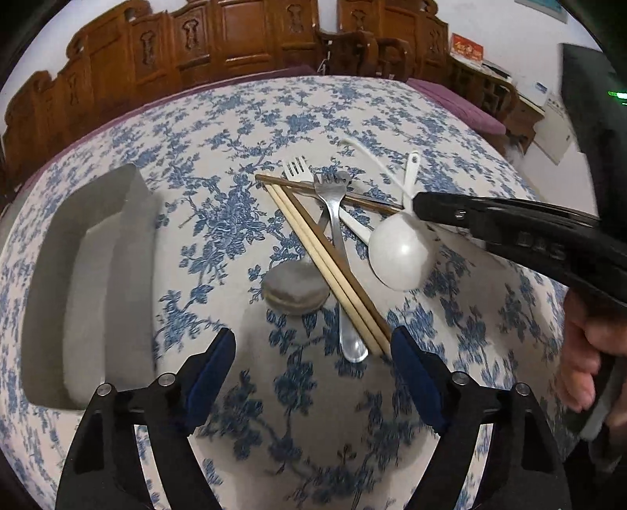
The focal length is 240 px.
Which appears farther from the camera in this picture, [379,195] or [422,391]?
[379,195]

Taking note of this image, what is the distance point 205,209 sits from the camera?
7.95 inches

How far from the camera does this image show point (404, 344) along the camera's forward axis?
0.100 m

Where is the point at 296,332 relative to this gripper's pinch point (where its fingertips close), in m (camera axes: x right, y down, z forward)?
(-0.010, 0.007, 0.018)

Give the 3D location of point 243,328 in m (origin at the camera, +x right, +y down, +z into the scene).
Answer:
(-0.045, 0.040, 0.148)

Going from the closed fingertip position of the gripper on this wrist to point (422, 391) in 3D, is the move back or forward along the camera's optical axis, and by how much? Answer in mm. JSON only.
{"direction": "back", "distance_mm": 55}

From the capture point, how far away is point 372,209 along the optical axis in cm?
20.8

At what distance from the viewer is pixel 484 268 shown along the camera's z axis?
0.180 m

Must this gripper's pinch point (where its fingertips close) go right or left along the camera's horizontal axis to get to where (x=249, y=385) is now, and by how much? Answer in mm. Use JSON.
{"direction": "left", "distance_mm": 38}

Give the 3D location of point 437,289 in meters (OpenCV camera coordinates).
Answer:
(0.095, 0.017, 0.168)

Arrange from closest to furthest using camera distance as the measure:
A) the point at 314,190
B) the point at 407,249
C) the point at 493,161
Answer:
the point at 407,249 → the point at 314,190 → the point at 493,161

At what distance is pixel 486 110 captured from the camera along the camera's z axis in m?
0.793

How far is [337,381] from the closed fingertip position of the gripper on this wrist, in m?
0.038

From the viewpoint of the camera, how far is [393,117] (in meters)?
0.330

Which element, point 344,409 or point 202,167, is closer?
point 344,409

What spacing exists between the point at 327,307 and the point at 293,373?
4.9 cm

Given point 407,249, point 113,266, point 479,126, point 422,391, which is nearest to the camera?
point 422,391

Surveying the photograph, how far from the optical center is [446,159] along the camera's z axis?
10.57 inches

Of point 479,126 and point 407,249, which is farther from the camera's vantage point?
point 479,126

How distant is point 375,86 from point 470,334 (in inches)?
21.56

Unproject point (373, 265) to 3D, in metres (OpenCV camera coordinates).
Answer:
(0.044, -0.001, 0.171)

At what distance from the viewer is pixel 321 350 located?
0.143 m

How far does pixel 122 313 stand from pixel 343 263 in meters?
0.150

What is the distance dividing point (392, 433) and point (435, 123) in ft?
1.518

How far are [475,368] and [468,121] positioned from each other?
96.0 centimetres

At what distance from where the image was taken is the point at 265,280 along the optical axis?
161 millimetres

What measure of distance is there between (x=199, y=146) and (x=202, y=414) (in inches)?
12.10
